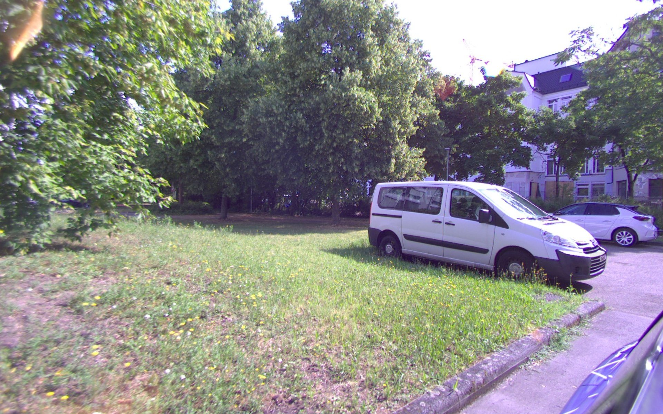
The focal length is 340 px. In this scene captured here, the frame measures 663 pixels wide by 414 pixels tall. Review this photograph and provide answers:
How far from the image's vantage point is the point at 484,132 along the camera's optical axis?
24327 millimetres

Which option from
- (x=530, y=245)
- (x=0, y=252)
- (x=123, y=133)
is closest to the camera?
(x=0, y=252)

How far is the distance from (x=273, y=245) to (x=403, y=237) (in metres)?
3.15

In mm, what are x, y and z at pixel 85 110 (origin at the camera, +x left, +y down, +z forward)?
(3844, -1412, 5451)

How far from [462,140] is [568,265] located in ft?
62.1

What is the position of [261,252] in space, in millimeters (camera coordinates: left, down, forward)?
(1295, 945, 6776)

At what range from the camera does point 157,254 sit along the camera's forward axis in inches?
202

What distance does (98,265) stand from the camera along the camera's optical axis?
3.99 m

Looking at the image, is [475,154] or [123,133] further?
[475,154]

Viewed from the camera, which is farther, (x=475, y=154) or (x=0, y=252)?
(x=475, y=154)

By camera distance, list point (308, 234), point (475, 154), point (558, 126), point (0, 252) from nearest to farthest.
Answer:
point (0, 252) → point (308, 234) → point (558, 126) → point (475, 154)

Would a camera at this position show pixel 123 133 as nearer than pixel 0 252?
No

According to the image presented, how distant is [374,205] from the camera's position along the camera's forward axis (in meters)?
8.71

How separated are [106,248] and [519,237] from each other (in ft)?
21.6

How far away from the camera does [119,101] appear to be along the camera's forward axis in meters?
3.33

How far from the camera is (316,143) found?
14883 mm

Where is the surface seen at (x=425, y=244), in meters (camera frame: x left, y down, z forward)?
(-2.13, 0.86, 7.41)

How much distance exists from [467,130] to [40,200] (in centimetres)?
2404

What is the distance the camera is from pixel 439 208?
717 cm

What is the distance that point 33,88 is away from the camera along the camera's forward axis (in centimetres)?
440

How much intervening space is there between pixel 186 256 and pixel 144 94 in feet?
9.23

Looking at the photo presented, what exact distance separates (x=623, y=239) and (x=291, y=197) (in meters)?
20.8

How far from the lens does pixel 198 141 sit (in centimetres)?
2067
